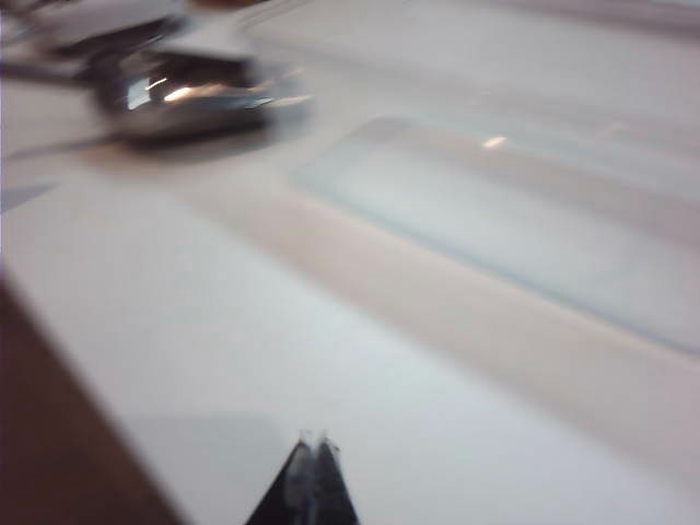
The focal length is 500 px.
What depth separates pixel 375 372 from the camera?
222 mm

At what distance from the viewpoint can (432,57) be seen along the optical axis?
19.26 inches

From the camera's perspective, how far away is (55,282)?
0.922 feet

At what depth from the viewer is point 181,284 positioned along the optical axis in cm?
27.3

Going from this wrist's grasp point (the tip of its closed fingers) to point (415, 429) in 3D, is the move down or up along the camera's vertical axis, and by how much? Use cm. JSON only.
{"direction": "down", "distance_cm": 3.1}

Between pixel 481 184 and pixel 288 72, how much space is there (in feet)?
0.847

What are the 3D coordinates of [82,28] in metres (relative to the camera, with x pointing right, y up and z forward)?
(-0.293, 0.248, 0.533)

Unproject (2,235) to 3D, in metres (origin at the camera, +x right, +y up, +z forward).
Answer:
(-0.225, 0.016, 0.318)

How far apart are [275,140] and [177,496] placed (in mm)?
270

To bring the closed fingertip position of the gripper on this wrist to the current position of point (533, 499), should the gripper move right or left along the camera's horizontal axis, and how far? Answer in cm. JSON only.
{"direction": "right", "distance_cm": 7.2}

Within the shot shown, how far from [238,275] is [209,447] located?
0.101 meters

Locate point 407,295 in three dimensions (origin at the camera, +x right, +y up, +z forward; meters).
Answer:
(0.026, -0.018, 0.256)

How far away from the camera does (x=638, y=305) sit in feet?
0.786

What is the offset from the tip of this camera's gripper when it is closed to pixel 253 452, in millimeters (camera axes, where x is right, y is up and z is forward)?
(-32, -39, 102)

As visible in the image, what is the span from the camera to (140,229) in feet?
1.028

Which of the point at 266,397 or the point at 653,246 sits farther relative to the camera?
the point at 653,246

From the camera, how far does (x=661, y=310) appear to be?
237mm

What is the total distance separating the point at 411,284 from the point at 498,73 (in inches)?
10.97

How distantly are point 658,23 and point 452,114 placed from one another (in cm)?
28.8

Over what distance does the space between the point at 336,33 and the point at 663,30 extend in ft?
1.101

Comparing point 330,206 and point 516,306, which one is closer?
point 516,306

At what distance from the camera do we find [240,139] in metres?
0.393

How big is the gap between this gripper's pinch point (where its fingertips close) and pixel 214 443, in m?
0.122

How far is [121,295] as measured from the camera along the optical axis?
27.0cm

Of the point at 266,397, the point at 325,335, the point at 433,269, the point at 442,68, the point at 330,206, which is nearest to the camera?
the point at 266,397

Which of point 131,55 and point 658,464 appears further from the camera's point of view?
point 131,55

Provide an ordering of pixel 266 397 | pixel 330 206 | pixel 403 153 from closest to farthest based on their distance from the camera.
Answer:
1. pixel 266 397
2. pixel 330 206
3. pixel 403 153
